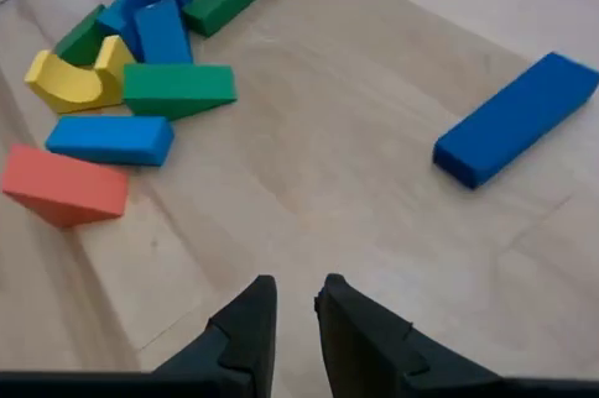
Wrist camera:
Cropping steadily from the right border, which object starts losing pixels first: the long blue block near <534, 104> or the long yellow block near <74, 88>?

The long blue block.

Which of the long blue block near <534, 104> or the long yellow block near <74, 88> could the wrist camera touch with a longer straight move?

The long yellow block.

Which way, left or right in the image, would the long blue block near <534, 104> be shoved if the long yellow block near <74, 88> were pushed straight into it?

Right.

